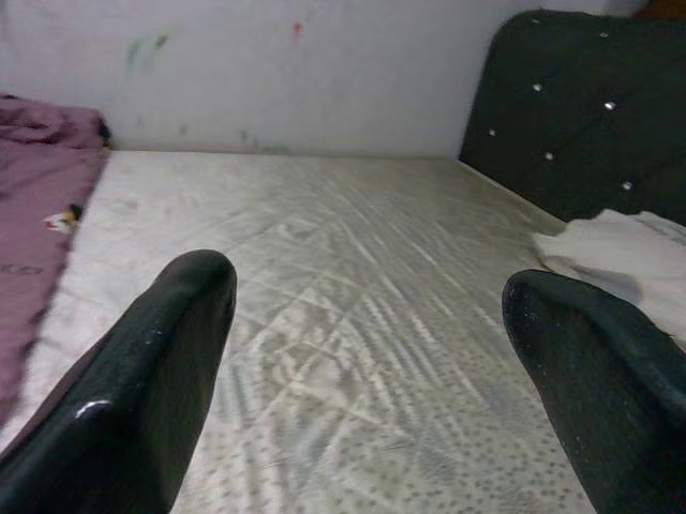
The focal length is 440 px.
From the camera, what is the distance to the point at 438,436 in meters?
0.566

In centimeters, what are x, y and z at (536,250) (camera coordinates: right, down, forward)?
(48.6, -1.3, 111.2)

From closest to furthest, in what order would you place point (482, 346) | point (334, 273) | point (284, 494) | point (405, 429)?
point (284, 494)
point (405, 429)
point (482, 346)
point (334, 273)

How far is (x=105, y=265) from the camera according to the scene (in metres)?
0.779

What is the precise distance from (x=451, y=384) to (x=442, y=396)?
0.031 metres

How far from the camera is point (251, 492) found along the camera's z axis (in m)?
0.467

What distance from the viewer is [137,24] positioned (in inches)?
45.35

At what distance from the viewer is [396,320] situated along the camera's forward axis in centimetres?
76.6

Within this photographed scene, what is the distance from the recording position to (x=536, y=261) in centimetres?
106.7

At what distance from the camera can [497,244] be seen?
3.673ft

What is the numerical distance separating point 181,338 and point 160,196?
1.068 metres

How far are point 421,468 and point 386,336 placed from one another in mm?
238

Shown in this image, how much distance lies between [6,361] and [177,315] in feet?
2.083

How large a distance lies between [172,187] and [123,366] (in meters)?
1.124

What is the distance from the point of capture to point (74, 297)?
692 millimetres

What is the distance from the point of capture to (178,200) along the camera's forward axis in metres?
1.040

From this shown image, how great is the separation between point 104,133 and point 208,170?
11.65 inches

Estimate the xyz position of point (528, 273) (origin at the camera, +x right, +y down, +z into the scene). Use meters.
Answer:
(0.040, 0.004, 0.094)

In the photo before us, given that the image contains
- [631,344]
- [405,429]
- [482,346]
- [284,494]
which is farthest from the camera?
[482,346]

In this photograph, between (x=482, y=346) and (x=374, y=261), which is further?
(x=374, y=261)

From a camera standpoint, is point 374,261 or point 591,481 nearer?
point 591,481

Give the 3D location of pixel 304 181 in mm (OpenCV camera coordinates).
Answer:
(-122, -216, 1278)

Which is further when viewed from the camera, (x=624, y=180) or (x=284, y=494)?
(x=624, y=180)
